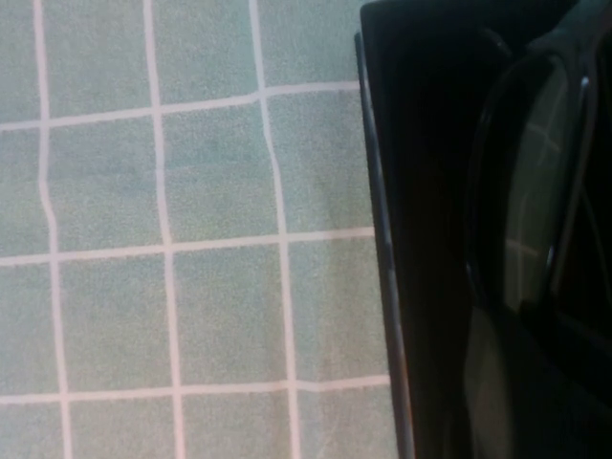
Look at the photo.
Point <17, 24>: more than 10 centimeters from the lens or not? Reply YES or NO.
YES
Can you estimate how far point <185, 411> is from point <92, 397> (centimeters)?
It's about 3.3 centimeters.
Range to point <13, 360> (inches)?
It's 8.1 inches away.
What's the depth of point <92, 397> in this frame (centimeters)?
The depth is 20.3 centimeters.
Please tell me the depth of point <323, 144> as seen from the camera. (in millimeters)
The camera is 191 millimeters from point <323, 144>.
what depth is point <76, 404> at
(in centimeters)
20.3 centimeters or so.
